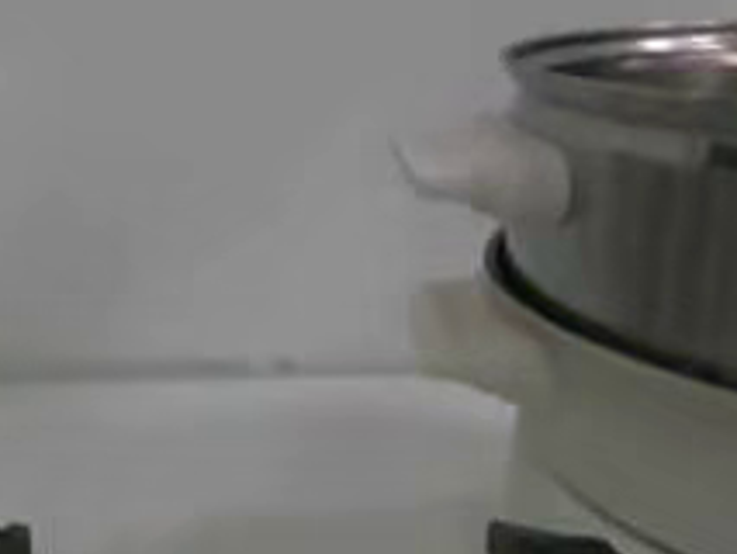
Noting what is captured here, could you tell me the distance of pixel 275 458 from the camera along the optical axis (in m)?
0.589

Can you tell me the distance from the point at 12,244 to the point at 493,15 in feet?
1.003

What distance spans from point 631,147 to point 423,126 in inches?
14.14

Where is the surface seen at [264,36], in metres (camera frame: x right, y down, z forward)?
(-0.060, -0.135, 0.636)

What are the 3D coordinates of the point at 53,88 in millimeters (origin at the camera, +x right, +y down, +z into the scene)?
(-180, -107, 630)

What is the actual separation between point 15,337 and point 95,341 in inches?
1.92

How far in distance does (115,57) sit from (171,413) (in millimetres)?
204

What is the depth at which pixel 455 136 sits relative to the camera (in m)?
0.357

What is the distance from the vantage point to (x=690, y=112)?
29.2cm

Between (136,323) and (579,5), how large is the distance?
0.313m

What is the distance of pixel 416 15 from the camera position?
644 mm

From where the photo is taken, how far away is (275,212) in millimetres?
668

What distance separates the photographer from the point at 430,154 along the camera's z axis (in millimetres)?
351

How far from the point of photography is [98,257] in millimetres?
663

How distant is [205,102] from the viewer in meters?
0.643

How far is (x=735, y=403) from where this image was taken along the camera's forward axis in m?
0.296

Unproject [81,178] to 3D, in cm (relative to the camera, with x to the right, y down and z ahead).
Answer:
(-16.9, -5.7, 64.7)

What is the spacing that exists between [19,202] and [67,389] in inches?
4.53
